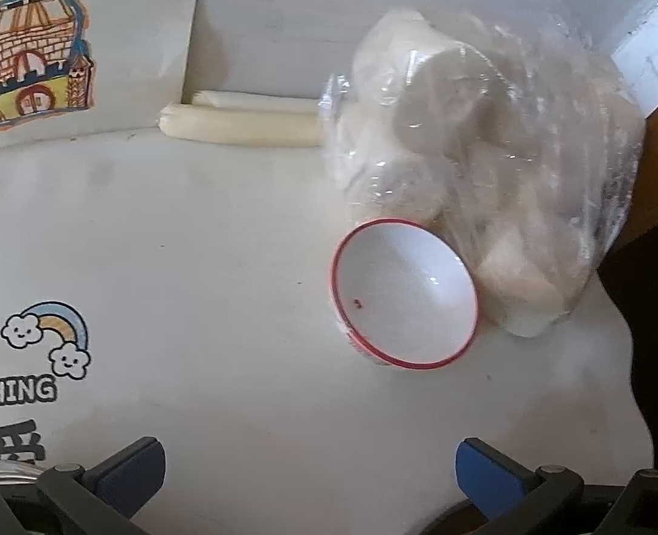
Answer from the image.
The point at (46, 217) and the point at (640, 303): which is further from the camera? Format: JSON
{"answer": "point at (640, 303)"}
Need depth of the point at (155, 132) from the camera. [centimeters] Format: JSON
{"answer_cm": 28.5}
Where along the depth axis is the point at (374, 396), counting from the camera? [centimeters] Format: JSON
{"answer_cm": 24.8}
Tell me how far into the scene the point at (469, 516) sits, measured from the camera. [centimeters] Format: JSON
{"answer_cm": 17.9}
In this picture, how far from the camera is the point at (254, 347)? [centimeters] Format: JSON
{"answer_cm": 24.1}
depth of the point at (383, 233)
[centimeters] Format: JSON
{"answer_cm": 26.2}
